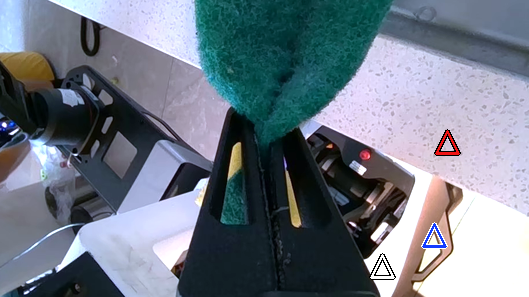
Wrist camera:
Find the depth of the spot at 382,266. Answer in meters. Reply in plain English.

Somewhere near 1.1 m.

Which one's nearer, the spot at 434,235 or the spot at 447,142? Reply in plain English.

Looks like the spot at 447,142.

